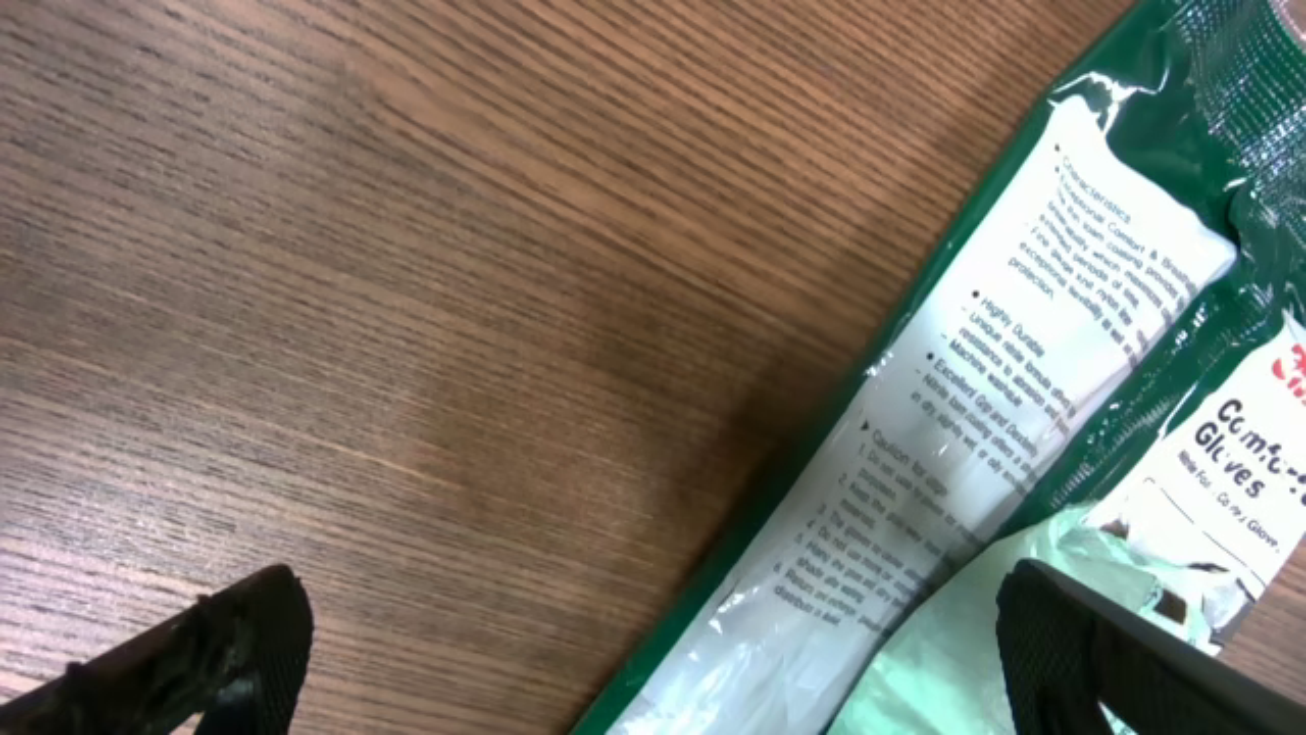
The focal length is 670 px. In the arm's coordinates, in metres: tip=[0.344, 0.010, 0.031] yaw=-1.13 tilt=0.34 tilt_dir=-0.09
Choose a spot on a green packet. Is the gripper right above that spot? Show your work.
Green packet: pixel (1090, 329)
Where the gripper would land: (616, 496)
Error right in the image ≈ 0.107 m
Error up in the image ≈ 0.035 m
Image right, in the arm's axes = (cos(yaw), sin(yaw)) = (cos(-1.13), sin(-1.13)) = (0.427, -0.904)
Image up, in the arm's axes = (-sin(yaw), cos(yaw)) = (0.904, 0.427)
Move = error right × image right + error up × image up = 0.107 × (0.427, -0.904) + 0.035 × (0.904, 0.427) = (0.077, -0.082) m
New position = tip + move = (0.344, 0.010) + (0.077, -0.082) = (0.421, -0.072) m
Length of the move = √(0.077² + (-0.082)²) = 0.112 m
Lined up (within 0.02 m)? 0.112 ≥ 0.02, so no
